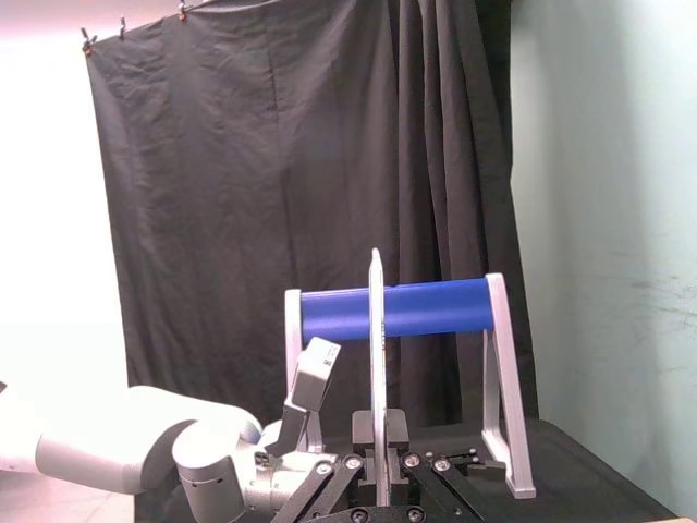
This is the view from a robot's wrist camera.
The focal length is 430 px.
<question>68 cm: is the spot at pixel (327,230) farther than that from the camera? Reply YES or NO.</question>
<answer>YES.</answer>
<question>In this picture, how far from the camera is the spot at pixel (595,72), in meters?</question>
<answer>0.934</answer>
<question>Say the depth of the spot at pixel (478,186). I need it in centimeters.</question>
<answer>91.8</answer>
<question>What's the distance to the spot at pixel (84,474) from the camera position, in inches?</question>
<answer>15.7</answer>
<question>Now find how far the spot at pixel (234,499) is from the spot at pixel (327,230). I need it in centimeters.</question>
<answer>96.2</answer>
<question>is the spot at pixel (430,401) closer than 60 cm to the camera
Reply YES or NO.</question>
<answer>NO.</answer>
